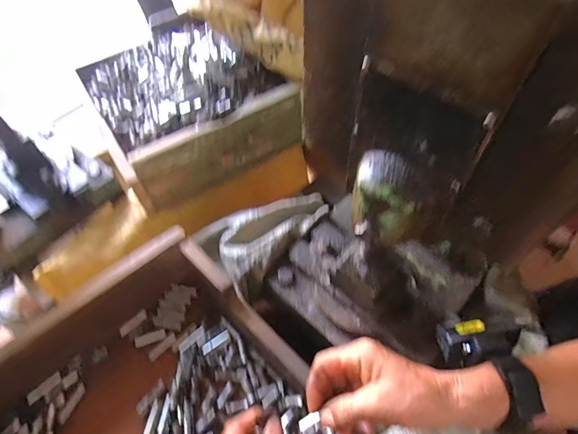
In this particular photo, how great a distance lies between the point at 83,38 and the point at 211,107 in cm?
99.2

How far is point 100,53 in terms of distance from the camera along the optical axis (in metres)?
1.219

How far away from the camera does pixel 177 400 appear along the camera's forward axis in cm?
39.1

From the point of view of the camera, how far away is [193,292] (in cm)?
47.3

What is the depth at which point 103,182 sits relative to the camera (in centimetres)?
59.8

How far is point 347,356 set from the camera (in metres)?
0.316

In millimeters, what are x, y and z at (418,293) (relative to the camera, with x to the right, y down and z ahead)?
(156, 92, 427)

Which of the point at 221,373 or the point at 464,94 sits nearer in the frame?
the point at 464,94

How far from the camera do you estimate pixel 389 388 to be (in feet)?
0.945

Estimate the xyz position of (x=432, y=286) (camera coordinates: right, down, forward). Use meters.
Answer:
(0.186, 0.089, 0.457)

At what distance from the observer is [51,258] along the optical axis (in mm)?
532

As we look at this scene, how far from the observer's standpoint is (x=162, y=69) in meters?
0.709

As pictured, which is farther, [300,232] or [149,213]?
[149,213]

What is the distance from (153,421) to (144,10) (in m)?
1.336

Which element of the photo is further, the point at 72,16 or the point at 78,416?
the point at 72,16

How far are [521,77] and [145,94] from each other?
25.86 inches

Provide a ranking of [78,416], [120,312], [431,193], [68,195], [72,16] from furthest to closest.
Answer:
[72,16]
[68,195]
[120,312]
[78,416]
[431,193]

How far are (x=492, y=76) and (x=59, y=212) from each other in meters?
0.608

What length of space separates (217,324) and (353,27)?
36.4 centimetres

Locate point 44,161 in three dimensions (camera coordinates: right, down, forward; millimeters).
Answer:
(-396, -89, 570)

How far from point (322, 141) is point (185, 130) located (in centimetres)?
32.3

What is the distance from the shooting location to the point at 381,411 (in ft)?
0.945

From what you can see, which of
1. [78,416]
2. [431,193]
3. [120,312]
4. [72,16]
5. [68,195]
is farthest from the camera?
[72,16]
